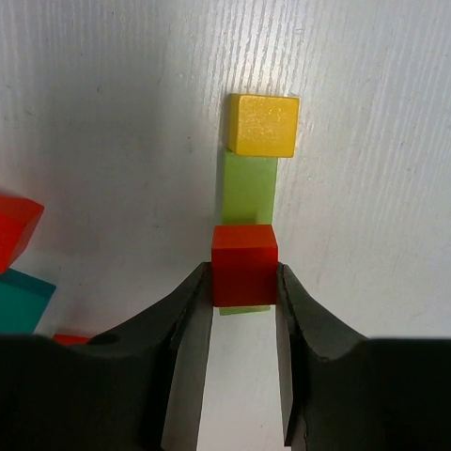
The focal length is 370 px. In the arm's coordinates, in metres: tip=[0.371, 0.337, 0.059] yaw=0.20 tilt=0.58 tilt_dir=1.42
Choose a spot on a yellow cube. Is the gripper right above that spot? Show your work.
Yellow cube: pixel (262, 124)
Going straight down, the gripper lands at: (246, 271)
Offset right in the image ≈ 0.010 m
Offset up in the image ≈ 0.056 m
Image right, in the arm's axes = (cos(yaw), sin(yaw)) = (cos(0.20), sin(0.20)) = (0.980, 0.199)
Image up, in the arm's axes = (-sin(yaw), cos(yaw)) = (-0.199, 0.980)
Move = offset right × image right + offset up × image up = 0.010 × (0.980, 0.199) + 0.056 × (-0.199, 0.980) = (-0.001, 0.057) m
Goal = tip + move = (0.371, 0.337) + (-0.001, 0.057) = (0.370, 0.394) m
Length of the move = √((-0.001)² + 0.057²) = 0.057 m
Lined up (within 0.02 m)? 0.057 ≥ 0.02, so no
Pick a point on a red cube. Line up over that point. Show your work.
Red cube: pixel (243, 258)
Going straight down, the gripper lands at: (246, 271)
Offset right in the image ≈ -0.002 m
Offset up in the image ≈ 0.006 m
Image right, in the arm's axes = (cos(yaw), sin(yaw)) = (cos(0.20), sin(0.20)) = (0.980, 0.199)
Image up, in the arm's axes = (-sin(yaw), cos(yaw)) = (-0.199, 0.980)
Move = offset right × image right + offset up × image up = -0.002 × (0.980, 0.199) + 0.006 × (-0.199, 0.980) = (-0.003, 0.005) m
Goal = tip + move = (0.371, 0.337) + (-0.003, 0.005) = (0.368, 0.342) m
Length of the move = √((-0.003)² + 0.005²) = 0.006 m
Lined up before the move (within 0.02 m)? 0.006 < 0.02, so yes
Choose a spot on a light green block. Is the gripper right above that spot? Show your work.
Light green block: pixel (250, 188)
Going straight down, the gripper lands at: (246, 271)
Offset right in the image ≈ 0.008 m
Offset up in the image ≈ 0.027 m
Image right, in the arm's axes = (cos(yaw), sin(yaw)) = (cos(0.20), sin(0.20)) = (0.980, 0.199)
Image up, in the arm's axes = (-sin(yaw), cos(yaw)) = (-0.199, 0.980)
Move = offset right × image right + offset up × image up = 0.008 × (0.980, 0.199) + 0.027 × (-0.199, 0.980) = (0.002, 0.028) m
Goal = tip + move = (0.371, 0.337) + (0.002, 0.028) = (0.373, 0.365) m
Length of the move = √(0.002² + 0.028²) = 0.028 m
Lined up (within 0.02 m)? 0.028 ≥ 0.02, so no
